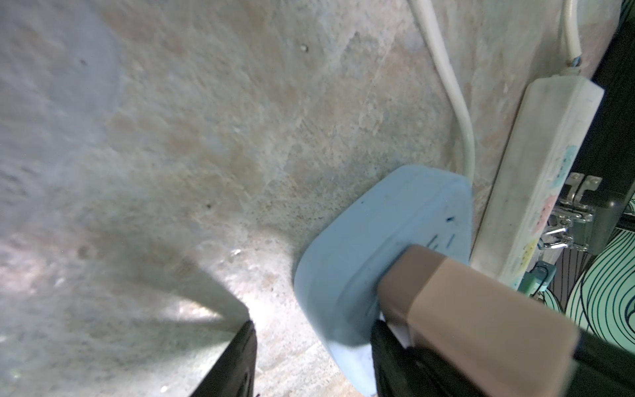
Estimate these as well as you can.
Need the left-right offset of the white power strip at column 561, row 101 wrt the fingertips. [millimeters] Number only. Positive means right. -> 175
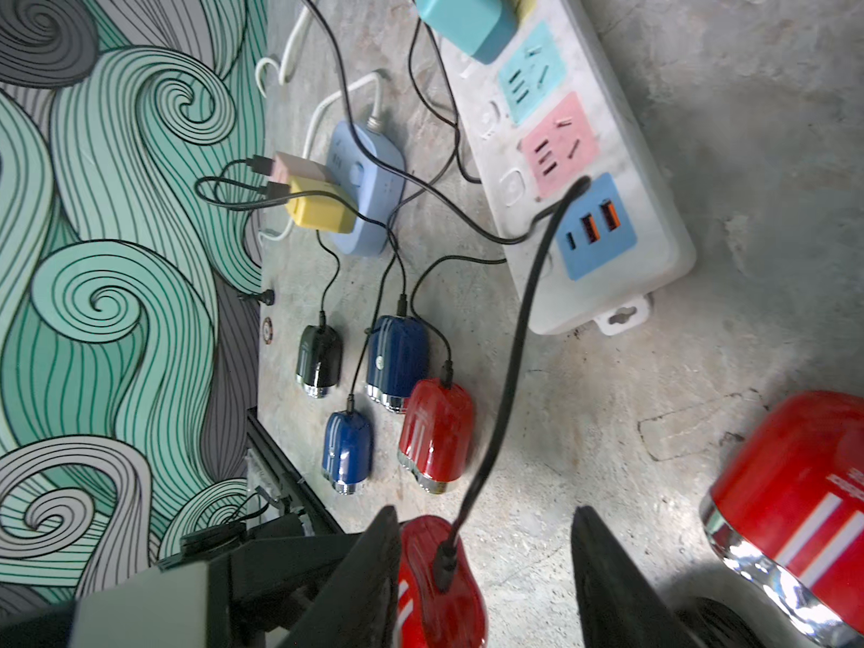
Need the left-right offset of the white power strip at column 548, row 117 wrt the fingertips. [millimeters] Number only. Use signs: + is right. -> 31
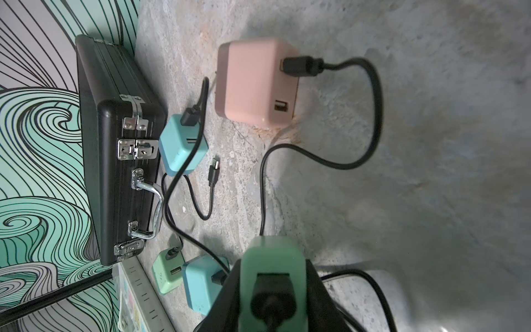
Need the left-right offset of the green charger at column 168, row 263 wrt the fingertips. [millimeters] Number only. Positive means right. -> -129
